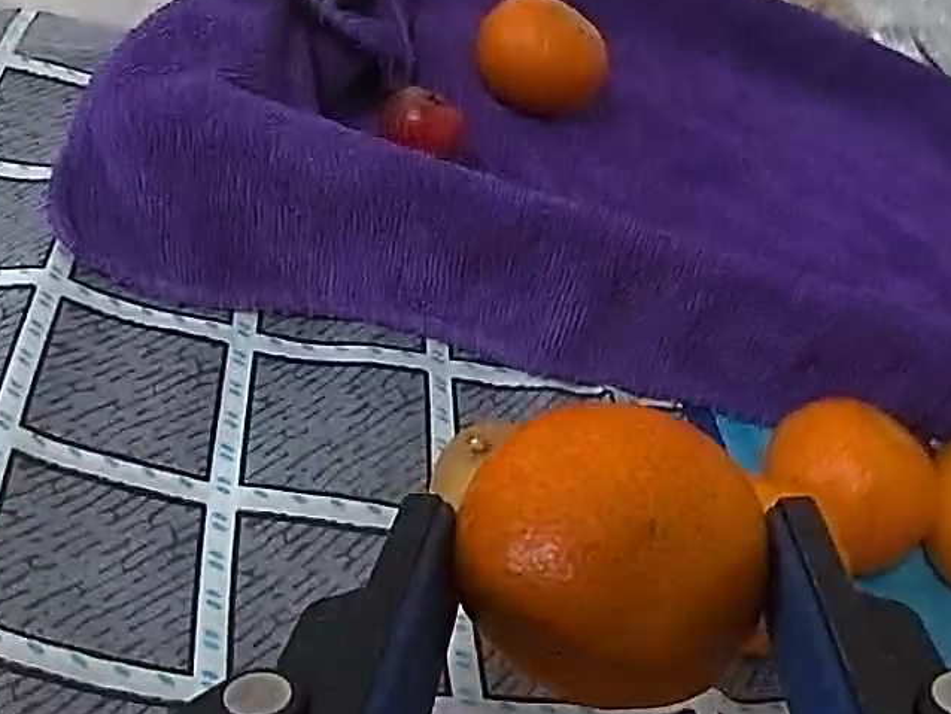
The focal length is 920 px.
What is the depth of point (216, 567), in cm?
13.9
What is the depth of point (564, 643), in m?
0.10
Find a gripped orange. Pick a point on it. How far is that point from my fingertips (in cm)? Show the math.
Where the fingertips would meet: pixel (607, 526), depth ≈ 13.1 cm
Gripped orange: pixel (611, 552), depth ≈ 10.1 cm
Forward = object depth − fingertip depth = 10.1 − 13.1 = -3.0 cm
Right of the fingertips ≈ 0.1 cm
Down from the fingertips ≈ -0.5 cm
Distance = √(forward² + right² + down²) = √((-3.0)² + 0.1² + (-0.5)²) = 3.0 cm
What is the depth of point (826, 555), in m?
0.10
